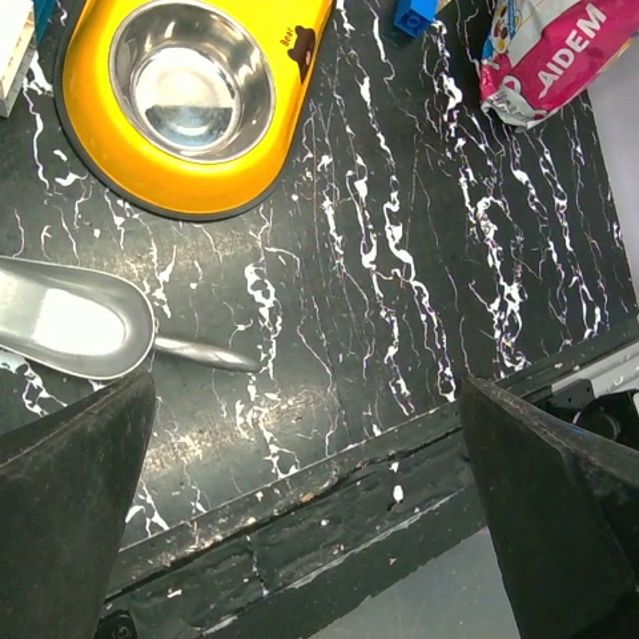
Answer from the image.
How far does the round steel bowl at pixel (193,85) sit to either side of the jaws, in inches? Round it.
left: 4
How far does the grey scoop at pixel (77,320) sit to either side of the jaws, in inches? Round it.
left: 7
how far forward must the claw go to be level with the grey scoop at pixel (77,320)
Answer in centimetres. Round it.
18
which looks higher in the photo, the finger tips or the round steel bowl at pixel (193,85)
the round steel bowl at pixel (193,85)
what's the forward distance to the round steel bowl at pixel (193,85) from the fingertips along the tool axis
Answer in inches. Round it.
15
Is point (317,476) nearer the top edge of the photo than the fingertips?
no
